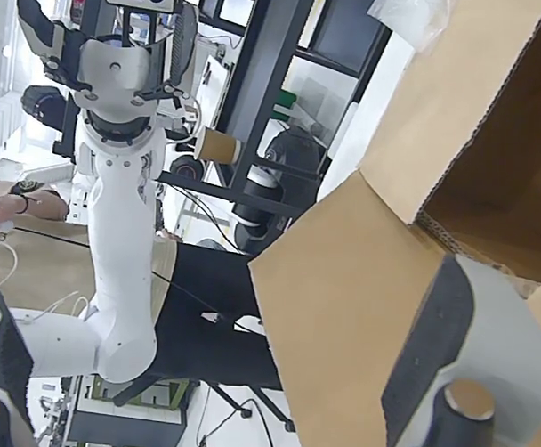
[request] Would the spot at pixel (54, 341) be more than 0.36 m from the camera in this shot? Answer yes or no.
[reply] yes
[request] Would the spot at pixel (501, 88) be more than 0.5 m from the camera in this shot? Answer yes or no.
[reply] no
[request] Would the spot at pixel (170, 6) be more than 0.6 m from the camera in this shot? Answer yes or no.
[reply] no
